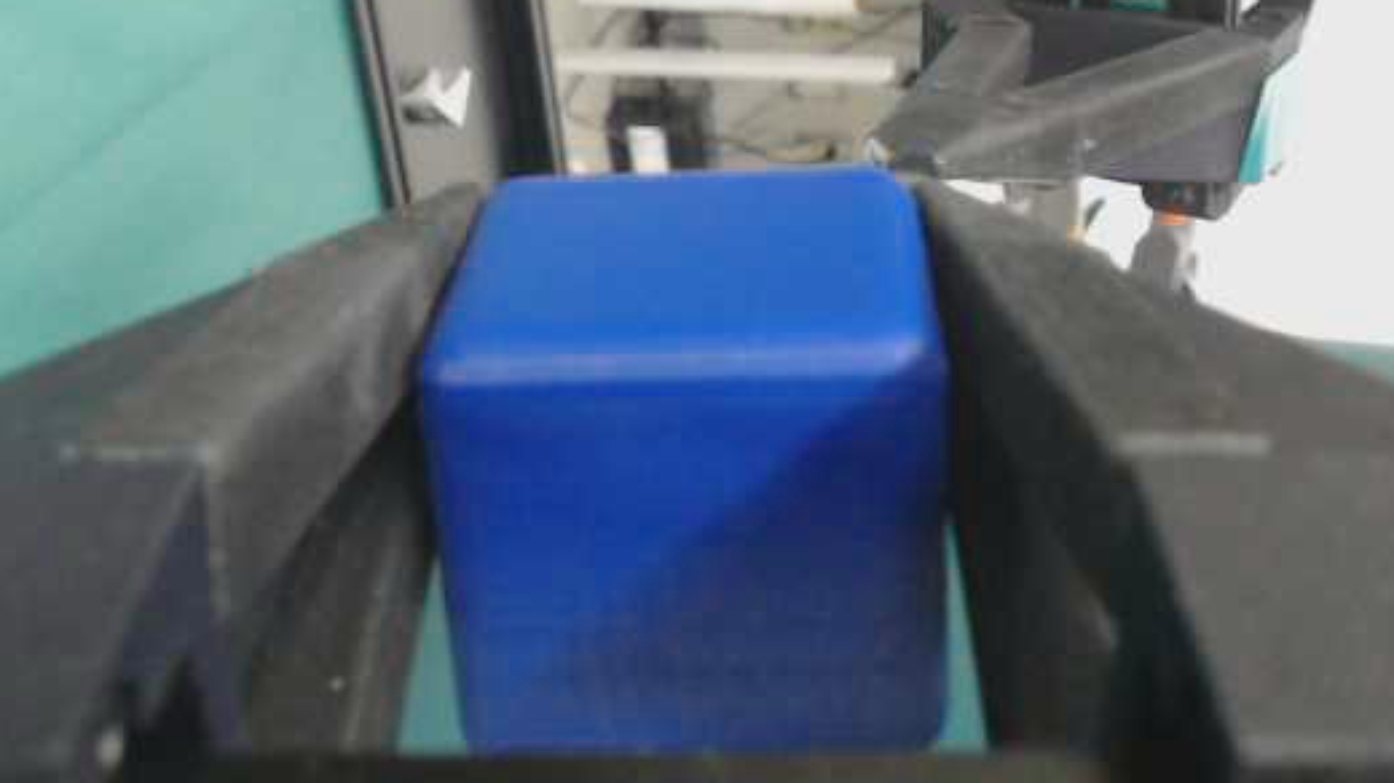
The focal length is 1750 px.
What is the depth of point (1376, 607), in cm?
7.9
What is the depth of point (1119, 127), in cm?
27.9
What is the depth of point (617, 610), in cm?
12.8
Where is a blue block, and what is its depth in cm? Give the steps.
Location: (684, 368)
Edge pixels: (433, 465), (945, 457)
Apparent size = √((945 − 433)² + (465 − 457)²) = 512 px
Real size ≈ 3.7 cm
Distance from the camera = focal length × real size ÷ apparent size = 1750 × 3.7 ÷ 512 = 12.6 cm
